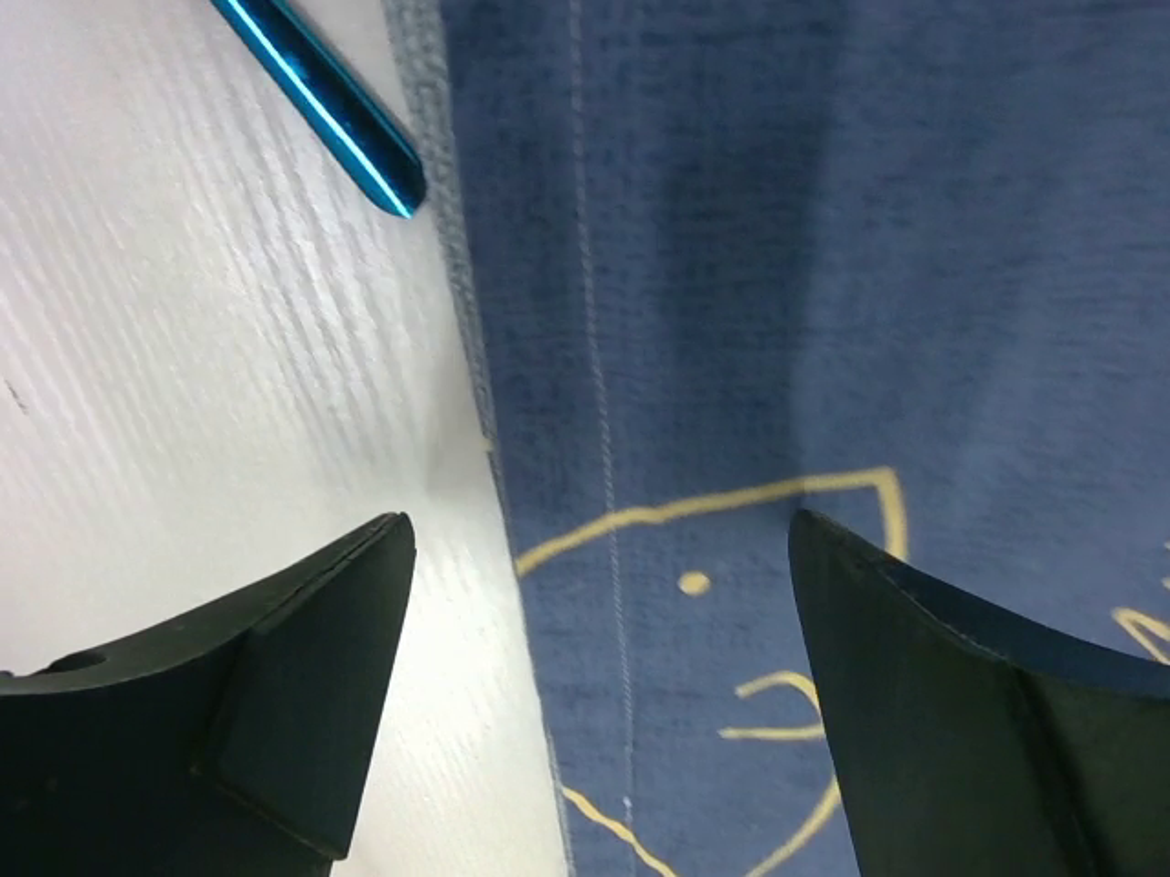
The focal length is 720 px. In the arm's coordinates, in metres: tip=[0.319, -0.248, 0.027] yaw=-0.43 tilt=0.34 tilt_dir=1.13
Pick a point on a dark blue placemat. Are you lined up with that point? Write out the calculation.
Dark blue placemat: at (827, 254)
Where the gripper would land: (599, 511)
Gap right in the image ≈ 0.040 m
Gap up in the image ≈ 0.057 m
Image right, in the arm's axes = (cos(yaw), sin(yaw)) = (cos(-0.43), sin(-0.43)) = (0.909, -0.417)
Image up, in the arm's axes = (-sin(yaw), cos(yaw)) = (0.417, 0.909)
Move = gap right × image right + gap up × image up = 0.040 × (0.909, -0.417) + 0.057 × (0.417, 0.909) = (0.060, 0.035) m
Goal = tip + move = (0.319, -0.248) + (0.060, 0.035) = (0.379, -0.213) m
Length of the move = √(0.060² + 0.035²) = 0.069 m
Lined up (within 0.02 m)? 0.069 ≥ 0.02, so no
